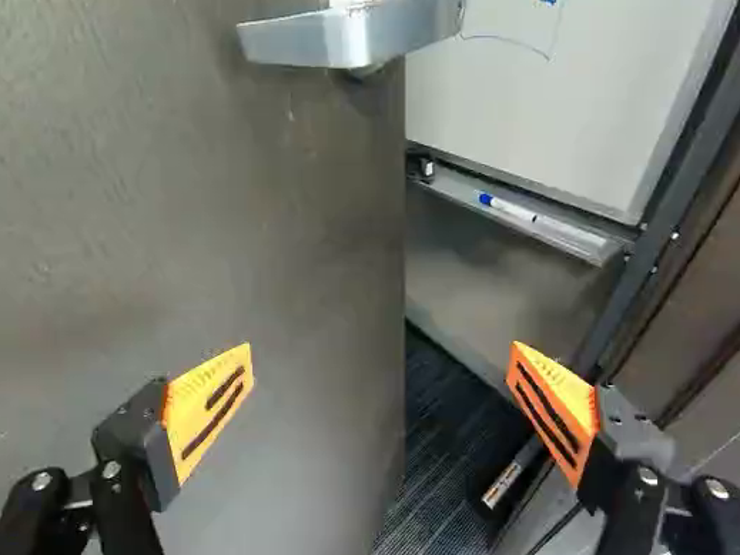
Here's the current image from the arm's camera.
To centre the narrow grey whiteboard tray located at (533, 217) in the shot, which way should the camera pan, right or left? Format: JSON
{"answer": "right"}
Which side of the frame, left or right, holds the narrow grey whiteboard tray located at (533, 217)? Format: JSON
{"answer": "right"}
